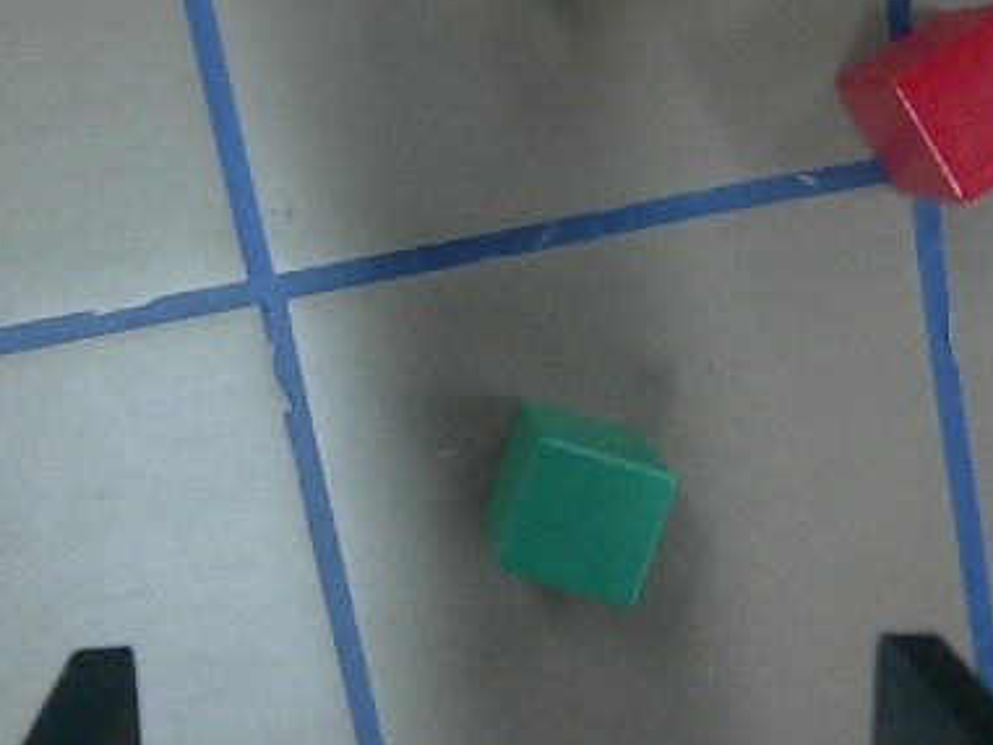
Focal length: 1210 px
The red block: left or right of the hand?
right
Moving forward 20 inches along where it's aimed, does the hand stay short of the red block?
no
